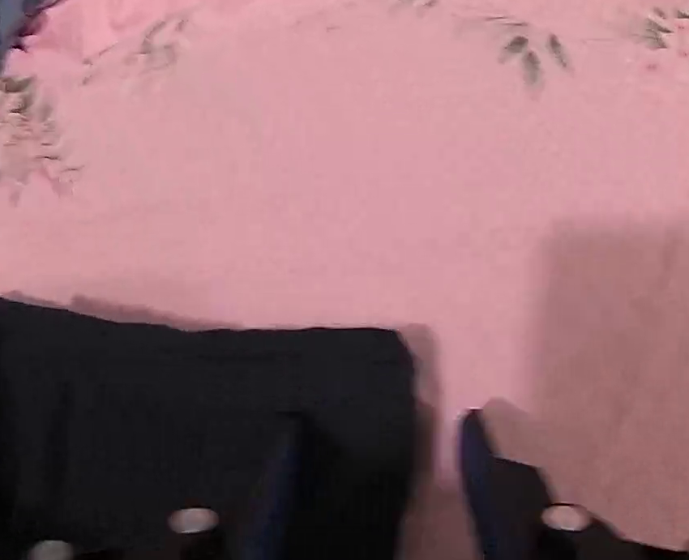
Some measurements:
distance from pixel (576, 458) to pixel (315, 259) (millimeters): 110
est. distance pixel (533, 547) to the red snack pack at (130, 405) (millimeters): No red snack pack in this image.
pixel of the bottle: No bottle visible.
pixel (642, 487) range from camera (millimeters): 104
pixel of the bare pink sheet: (392, 136)
